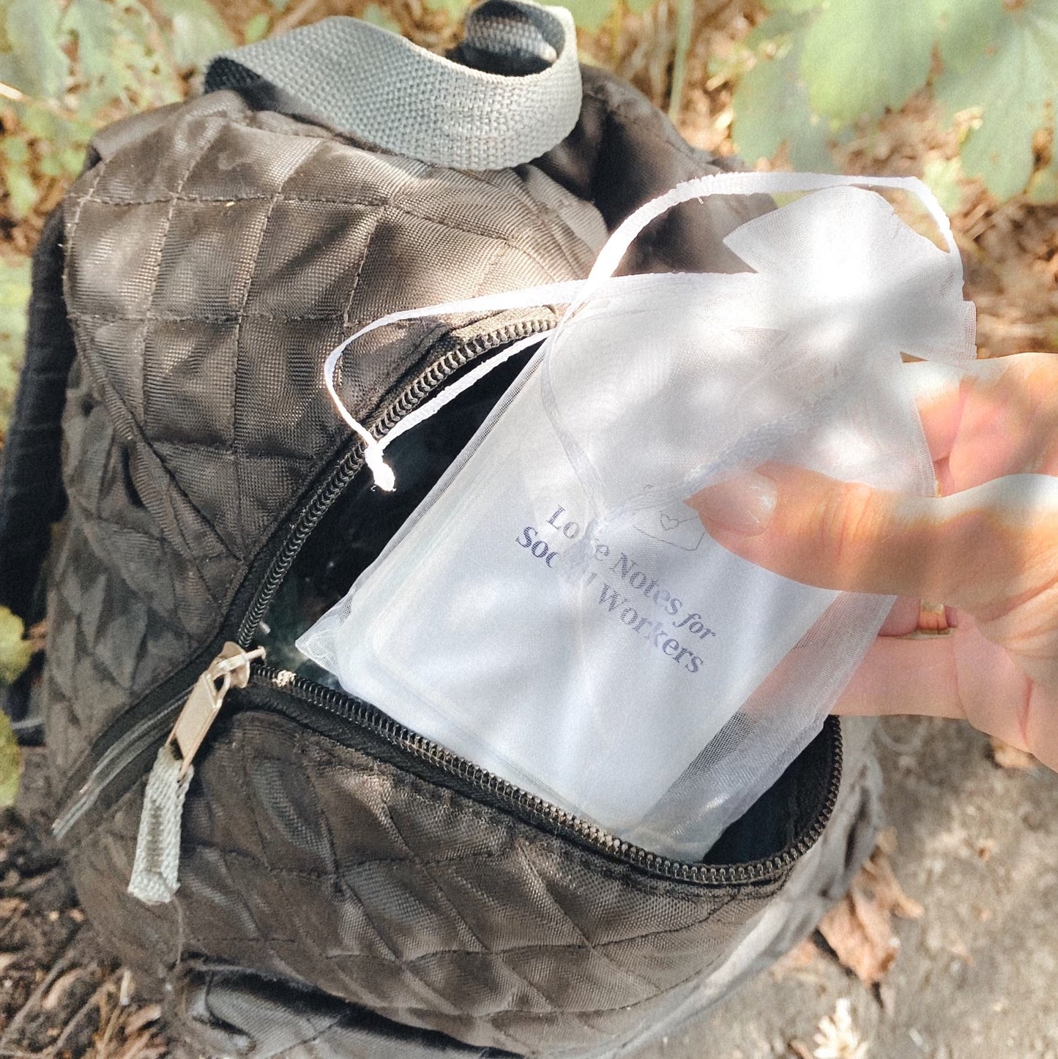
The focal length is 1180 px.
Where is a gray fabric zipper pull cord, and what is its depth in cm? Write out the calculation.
Location: (160, 831)
Edge pixels: (149, 902), (170, 743)
Apparent size = sqrt((170 - 149)^2 + (902 - 743)^2) = 160 px
Real size: about 3.2 cm
Distance from the camera = focal length * real size / apparent size = 1180 * 3.2 / 160 = 23.6 cm
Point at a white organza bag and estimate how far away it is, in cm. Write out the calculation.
Location: (610, 539)
Edge pixels: (483, 767), (901, 179)
Apparent size = sqrt((901 - 483)^2 + (767 - 179)^2) = 721 px
Real size: about 12.7 cm
Distance from the camera = focal length * real size / apparent size = 1180 * 12.7 / 721 = 20.8 cm
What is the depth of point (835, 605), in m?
0.207
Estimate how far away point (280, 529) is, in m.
0.223
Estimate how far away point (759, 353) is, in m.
0.196
